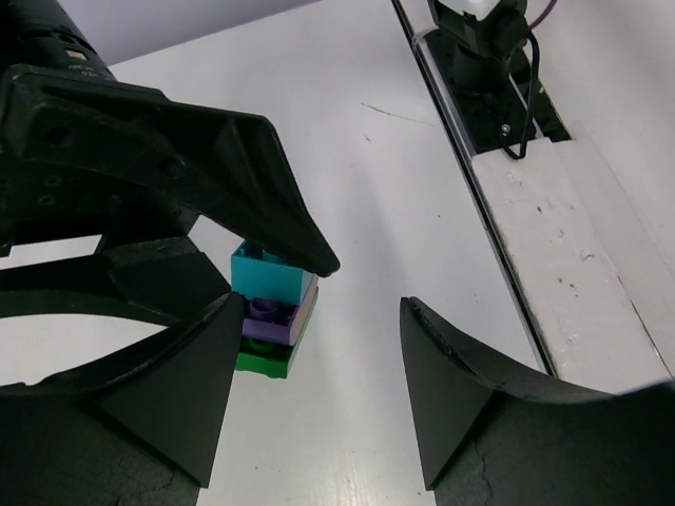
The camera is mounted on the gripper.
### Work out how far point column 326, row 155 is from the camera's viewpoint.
50.8 centimetres

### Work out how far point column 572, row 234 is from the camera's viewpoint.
41.9 centimetres

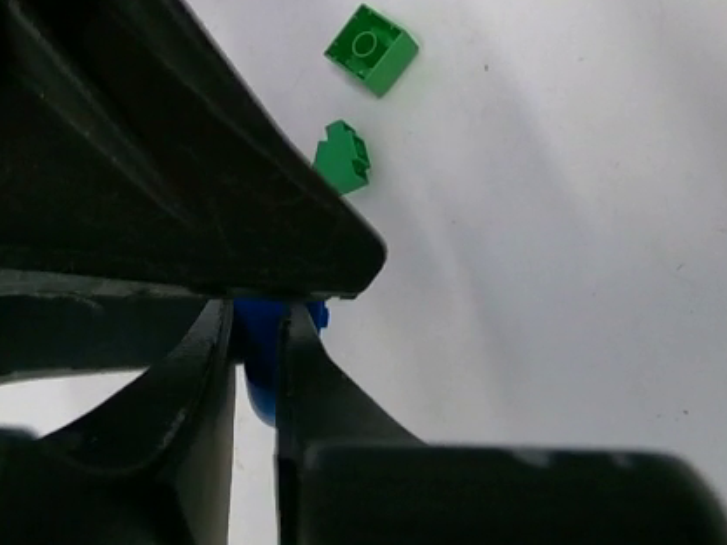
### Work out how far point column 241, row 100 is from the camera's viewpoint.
11.9 centimetres

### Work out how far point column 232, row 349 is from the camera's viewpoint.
13.7 centimetres

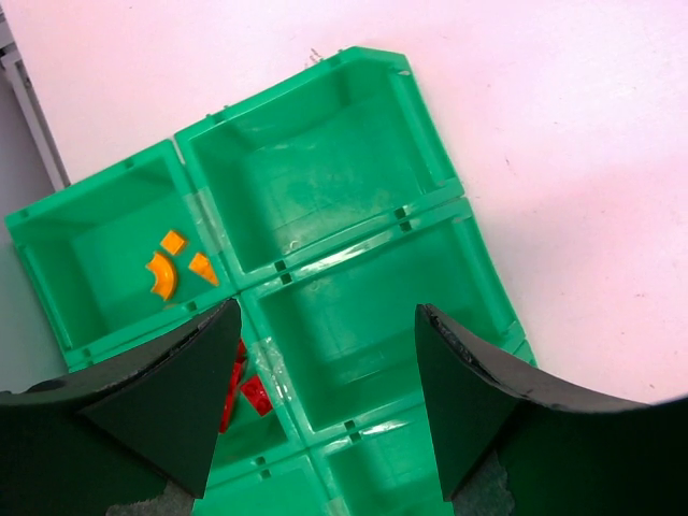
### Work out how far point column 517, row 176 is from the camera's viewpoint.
35.2 centimetres

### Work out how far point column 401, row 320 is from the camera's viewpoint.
36.3 centimetres

